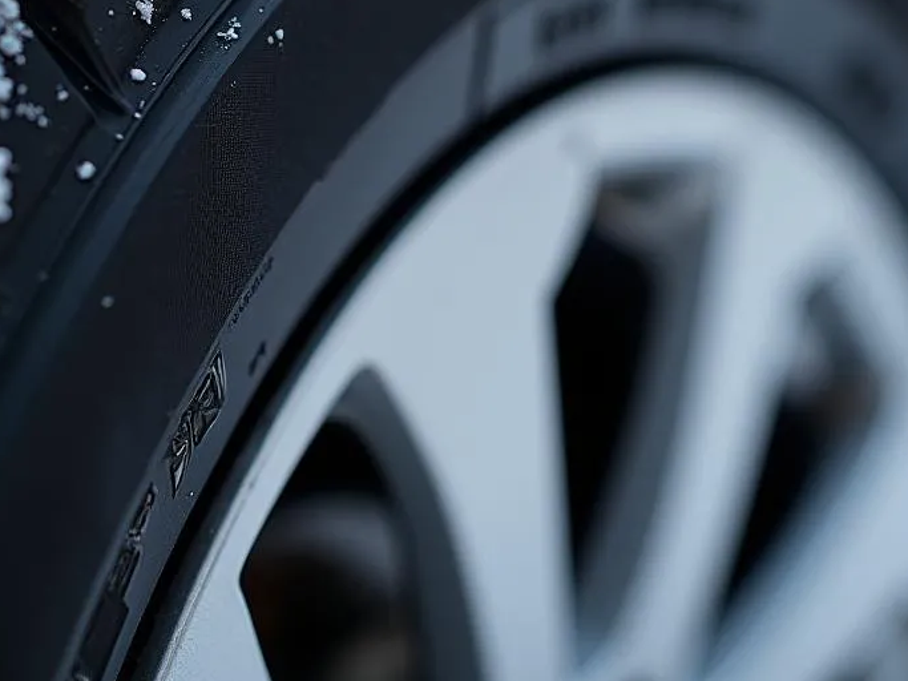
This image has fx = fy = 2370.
<question>What depth does the camera see the wheel spoke near column 726, row 395 at? Tell me briefly.</question>
<answer>Close to 58.6 cm.</answer>
